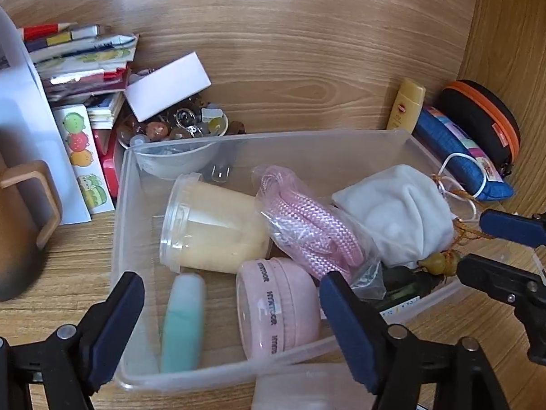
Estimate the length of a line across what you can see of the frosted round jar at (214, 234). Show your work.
Real span ≈ 5.4 cm
Edges: (214, 271), (215, 185)
Apparent span = √((215 − 214)² + (271 − 185)²) = 86 px
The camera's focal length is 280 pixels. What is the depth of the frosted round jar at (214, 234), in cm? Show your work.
Depth = focal length × real span ÷ apparent span = 280 × 5.4 ÷ 86 = 17.6 cm
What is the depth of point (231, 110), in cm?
32.0
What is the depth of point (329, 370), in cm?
10.0
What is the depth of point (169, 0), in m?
0.219
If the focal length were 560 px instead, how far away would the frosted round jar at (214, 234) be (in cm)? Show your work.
Depth = focal length × real span ÷ apparent span = 560 × 5.4 ÷ 86 = 35.2 cm
